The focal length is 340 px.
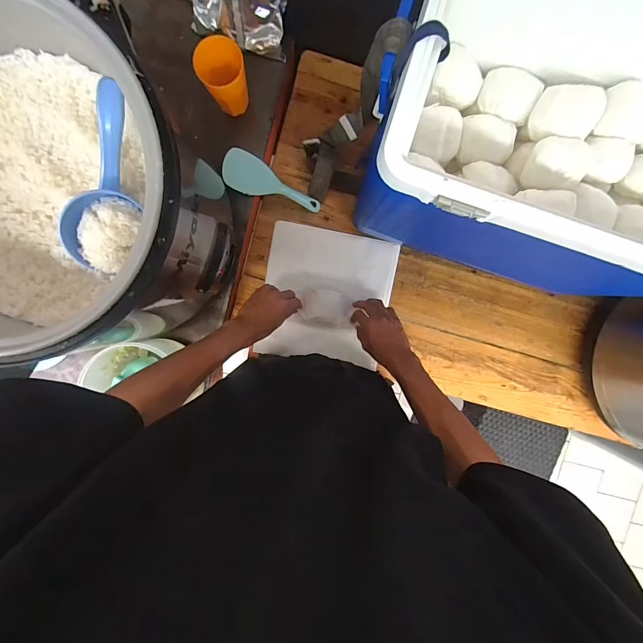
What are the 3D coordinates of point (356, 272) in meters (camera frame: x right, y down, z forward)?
(0.071, -0.098, 0.695)

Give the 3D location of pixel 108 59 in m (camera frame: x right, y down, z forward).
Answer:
(-0.196, -0.241, 0.316)

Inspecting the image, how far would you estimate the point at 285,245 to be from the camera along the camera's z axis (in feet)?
2.270

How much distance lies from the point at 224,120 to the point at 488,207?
51.9 cm

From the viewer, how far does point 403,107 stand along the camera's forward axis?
361mm

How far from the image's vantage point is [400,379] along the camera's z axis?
578 mm

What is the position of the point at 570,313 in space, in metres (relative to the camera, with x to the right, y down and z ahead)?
(0.531, -0.017, 0.731)

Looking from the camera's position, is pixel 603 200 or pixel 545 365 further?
pixel 545 365

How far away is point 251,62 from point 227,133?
0.414 feet

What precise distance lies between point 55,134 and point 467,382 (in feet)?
2.635

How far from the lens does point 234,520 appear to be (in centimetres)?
53.0

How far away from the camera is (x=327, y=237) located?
68.4 cm

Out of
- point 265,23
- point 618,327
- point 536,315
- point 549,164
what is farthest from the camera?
point 536,315

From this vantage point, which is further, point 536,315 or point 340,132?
point 536,315

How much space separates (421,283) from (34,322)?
2.117 ft

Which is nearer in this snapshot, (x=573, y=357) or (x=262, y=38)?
(x=262, y=38)

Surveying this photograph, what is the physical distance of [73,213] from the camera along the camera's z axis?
0.387 m

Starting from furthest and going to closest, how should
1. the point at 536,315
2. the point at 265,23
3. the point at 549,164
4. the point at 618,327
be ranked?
the point at 536,315, the point at 618,327, the point at 265,23, the point at 549,164

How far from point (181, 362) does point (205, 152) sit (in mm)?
429

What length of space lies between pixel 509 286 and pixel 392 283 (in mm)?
246

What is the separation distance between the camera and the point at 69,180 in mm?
444

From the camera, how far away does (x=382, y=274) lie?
2.326ft

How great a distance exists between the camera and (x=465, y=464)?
429 mm
